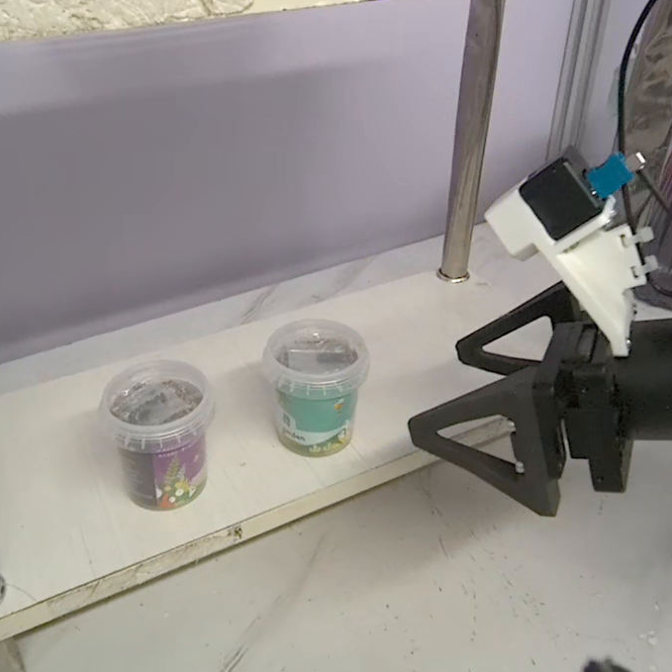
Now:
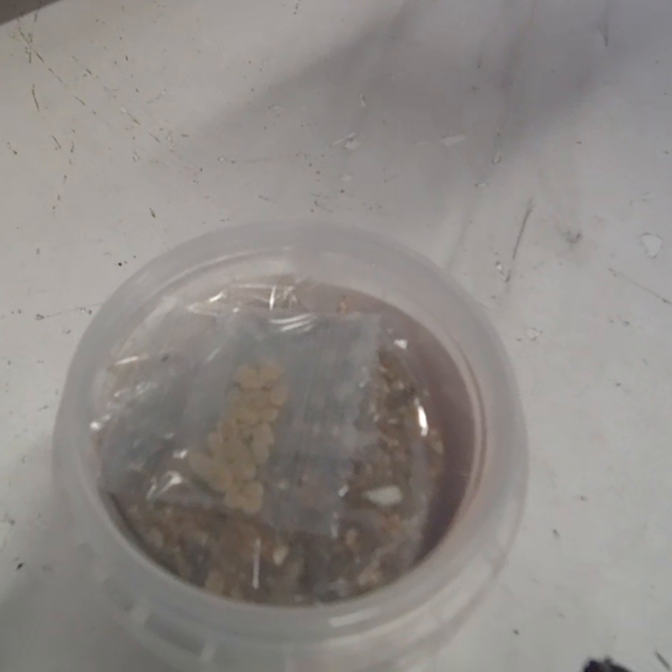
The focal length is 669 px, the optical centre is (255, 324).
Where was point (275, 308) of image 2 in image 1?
out of view
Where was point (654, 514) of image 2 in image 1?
out of view
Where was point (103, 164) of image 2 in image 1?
[496, 614]
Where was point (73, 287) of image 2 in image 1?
out of view
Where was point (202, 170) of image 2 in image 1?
[558, 635]
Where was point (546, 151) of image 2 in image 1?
out of view
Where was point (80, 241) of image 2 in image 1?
[493, 671]
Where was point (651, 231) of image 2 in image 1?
out of view
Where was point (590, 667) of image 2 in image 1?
on the gripper
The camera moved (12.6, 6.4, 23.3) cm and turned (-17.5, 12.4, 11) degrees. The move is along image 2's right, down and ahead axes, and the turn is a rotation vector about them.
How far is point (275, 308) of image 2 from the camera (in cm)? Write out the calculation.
Match in image 1: out of view, so can't triangulate
Depth by eye: about 11.3 cm
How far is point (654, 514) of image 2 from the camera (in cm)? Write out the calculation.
Match in image 1: out of view, so can't triangulate
Depth by eye: about 15.2 cm
